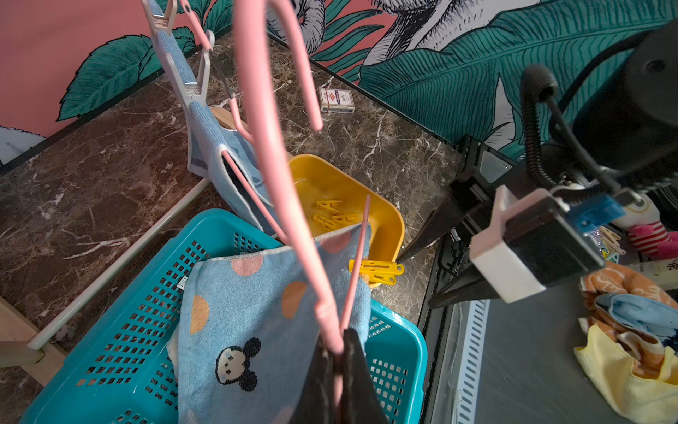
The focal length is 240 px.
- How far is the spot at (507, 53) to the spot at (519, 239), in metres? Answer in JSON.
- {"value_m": 0.604}
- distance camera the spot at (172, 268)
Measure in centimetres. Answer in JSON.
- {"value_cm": 29.2}
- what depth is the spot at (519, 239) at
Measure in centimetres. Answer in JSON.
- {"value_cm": 11.9}
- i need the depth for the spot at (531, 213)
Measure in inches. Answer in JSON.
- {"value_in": 4.8}
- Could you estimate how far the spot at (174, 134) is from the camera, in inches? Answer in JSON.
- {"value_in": 18.5}
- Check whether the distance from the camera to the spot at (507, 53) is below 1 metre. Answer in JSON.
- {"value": true}
